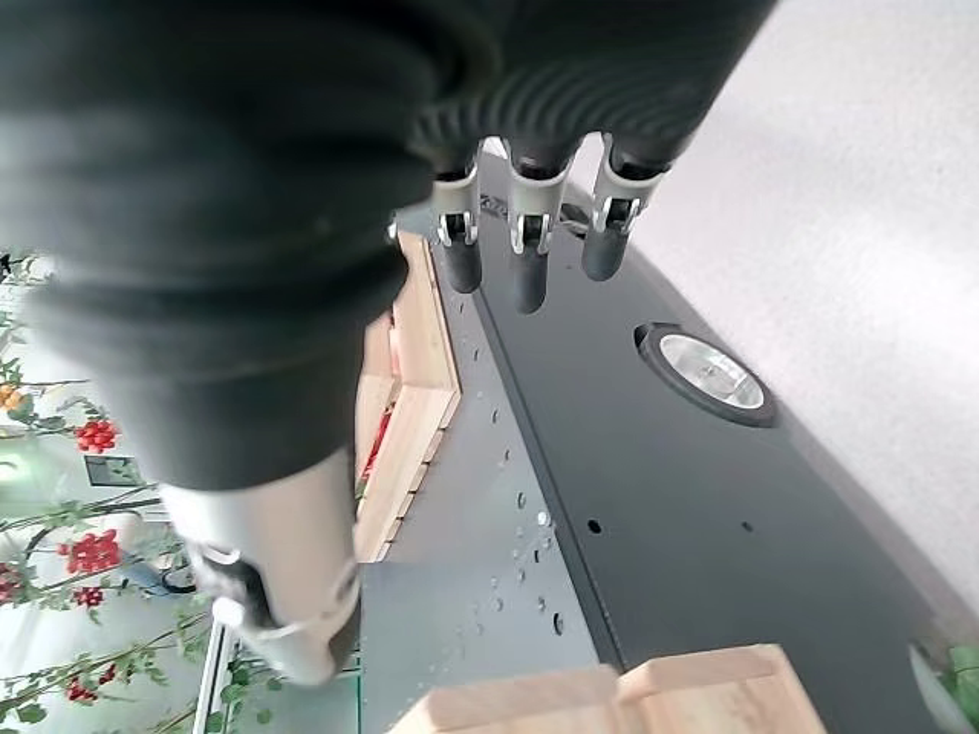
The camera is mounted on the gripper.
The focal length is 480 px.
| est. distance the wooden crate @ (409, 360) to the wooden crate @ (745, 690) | 0.427 m |
